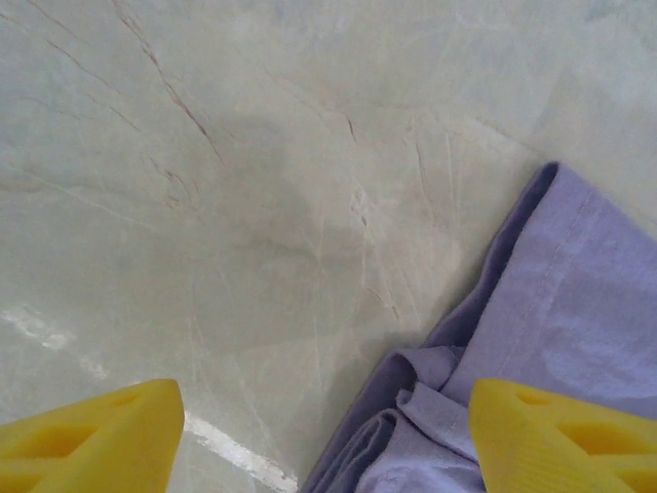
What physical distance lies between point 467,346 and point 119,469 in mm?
104

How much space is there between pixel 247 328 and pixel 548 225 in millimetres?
103

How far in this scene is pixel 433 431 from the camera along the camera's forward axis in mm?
118

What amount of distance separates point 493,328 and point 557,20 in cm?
9.8

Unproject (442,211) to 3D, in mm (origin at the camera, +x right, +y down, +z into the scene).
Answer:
(38, -12, 127)

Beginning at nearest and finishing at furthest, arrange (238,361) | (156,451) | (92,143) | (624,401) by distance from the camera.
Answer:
(156,451)
(92,143)
(238,361)
(624,401)

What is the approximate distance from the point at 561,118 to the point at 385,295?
8.1cm

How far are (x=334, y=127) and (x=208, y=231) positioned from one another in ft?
0.151

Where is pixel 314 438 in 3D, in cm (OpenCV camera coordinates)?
(-0.3, 6.4, 13.4)

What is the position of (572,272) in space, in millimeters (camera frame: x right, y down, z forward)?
(86, 9, 137)

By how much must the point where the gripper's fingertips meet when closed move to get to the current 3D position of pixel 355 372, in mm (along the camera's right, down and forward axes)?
(10, 6, 40)

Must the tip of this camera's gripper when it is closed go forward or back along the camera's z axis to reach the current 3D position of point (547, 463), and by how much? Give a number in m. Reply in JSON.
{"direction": "back", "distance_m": 0.030}

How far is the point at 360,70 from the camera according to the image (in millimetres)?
113

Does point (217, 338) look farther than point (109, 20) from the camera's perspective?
Yes

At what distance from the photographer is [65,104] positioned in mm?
99

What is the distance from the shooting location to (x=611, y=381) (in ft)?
0.480

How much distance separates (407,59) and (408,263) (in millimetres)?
61

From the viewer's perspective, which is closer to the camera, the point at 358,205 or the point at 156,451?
the point at 156,451

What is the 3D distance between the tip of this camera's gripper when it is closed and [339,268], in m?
0.043

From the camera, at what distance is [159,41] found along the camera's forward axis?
0.100 m

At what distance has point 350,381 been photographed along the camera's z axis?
133mm

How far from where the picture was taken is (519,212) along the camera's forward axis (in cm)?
13.2

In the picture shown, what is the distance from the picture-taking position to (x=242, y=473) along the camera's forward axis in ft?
0.430

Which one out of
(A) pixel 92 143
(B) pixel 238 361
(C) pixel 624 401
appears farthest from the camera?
(C) pixel 624 401

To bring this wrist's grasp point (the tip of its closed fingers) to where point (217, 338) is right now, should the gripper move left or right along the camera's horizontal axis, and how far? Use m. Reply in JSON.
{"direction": "left", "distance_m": 0.032}

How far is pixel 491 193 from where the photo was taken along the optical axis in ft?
0.427

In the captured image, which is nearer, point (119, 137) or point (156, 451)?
point (156, 451)
